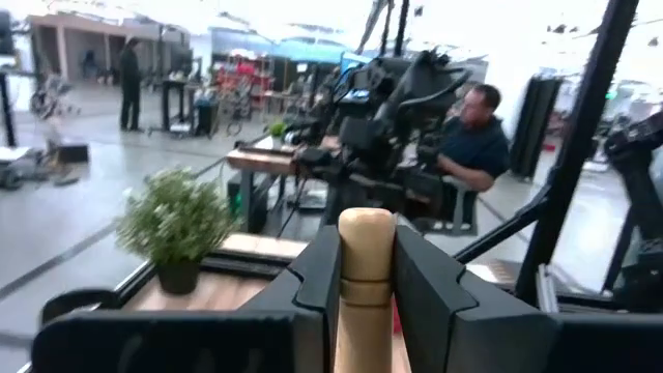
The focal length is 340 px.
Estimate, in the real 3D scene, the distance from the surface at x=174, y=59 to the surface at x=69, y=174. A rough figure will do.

Estimated: 2.5 m.

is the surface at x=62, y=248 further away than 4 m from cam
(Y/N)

N

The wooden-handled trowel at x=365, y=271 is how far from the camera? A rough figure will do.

The depth is 0.1 m.

